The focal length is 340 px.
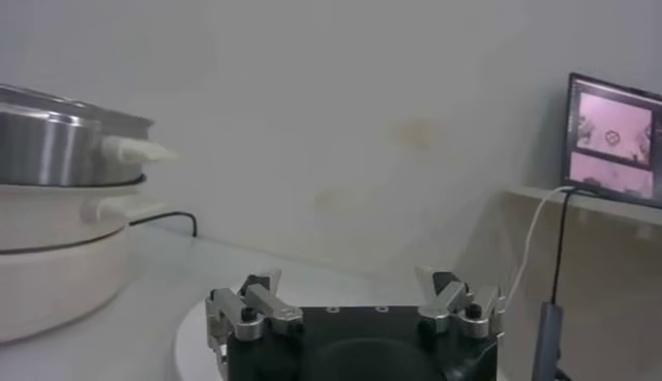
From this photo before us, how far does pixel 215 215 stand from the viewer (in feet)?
2.33

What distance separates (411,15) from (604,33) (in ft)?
1.34

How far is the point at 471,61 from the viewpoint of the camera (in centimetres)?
69.4

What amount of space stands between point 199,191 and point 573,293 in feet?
2.67

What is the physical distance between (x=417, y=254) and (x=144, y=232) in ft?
1.85

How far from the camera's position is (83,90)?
26.88 inches

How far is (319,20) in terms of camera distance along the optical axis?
67.4cm

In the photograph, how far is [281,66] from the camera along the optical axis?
68.4 centimetres

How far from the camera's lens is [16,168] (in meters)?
0.28

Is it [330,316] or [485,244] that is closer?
[330,316]

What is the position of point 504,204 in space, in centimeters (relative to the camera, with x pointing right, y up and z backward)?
(37.0, -1.6, -73.6)

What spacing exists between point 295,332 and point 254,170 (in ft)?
1.91

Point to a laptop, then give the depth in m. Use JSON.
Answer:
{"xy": [614, 137], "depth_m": 0.675}

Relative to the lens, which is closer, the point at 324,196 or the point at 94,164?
the point at 94,164

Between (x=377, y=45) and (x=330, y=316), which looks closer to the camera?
(x=330, y=316)

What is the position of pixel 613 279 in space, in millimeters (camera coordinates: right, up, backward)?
(584, -171, -702)

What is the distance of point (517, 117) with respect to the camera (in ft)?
2.34

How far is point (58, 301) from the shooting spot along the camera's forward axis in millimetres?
326
